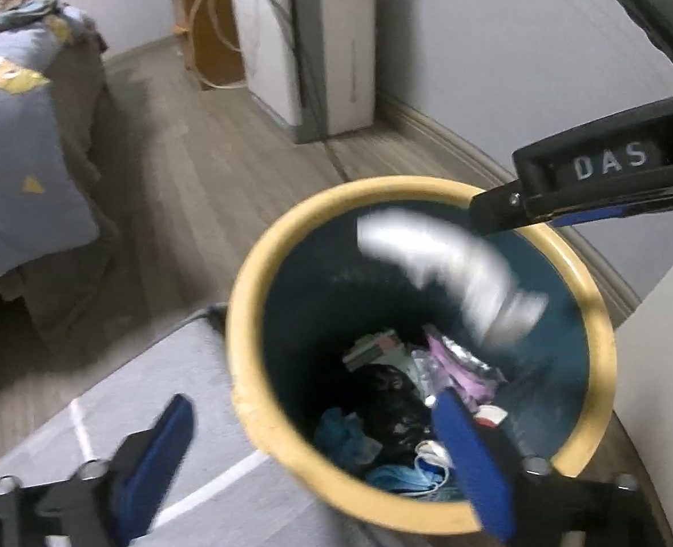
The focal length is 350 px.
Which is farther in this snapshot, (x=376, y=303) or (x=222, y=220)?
(x=222, y=220)

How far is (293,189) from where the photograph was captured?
0.713 meters

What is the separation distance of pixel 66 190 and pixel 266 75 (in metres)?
0.626

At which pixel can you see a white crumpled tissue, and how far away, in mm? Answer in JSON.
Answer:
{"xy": [454, 269], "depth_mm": 326}

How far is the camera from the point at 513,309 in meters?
0.292

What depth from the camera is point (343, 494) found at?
136 millimetres

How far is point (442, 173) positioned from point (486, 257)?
51.3 cm

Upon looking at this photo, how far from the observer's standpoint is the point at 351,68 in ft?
2.439

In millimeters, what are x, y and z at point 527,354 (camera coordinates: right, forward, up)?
(177, 282, -71)

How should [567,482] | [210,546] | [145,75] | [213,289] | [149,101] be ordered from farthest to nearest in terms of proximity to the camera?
[145,75]
[149,101]
[213,289]
[210,546]
[567,482]

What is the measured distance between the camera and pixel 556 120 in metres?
0.473

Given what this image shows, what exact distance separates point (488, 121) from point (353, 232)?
0.518 metres

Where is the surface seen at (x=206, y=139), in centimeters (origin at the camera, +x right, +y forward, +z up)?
(-35.7, 89.0, 38.5)

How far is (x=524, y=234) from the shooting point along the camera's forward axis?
10.10 inches

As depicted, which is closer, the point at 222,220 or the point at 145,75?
the point at 222,220

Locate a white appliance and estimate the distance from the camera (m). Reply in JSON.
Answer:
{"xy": [322, 29], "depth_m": 0.638}

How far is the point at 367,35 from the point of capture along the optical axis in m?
0.693

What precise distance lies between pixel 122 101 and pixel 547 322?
173.9 centimetres

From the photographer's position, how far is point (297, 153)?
80.7cm
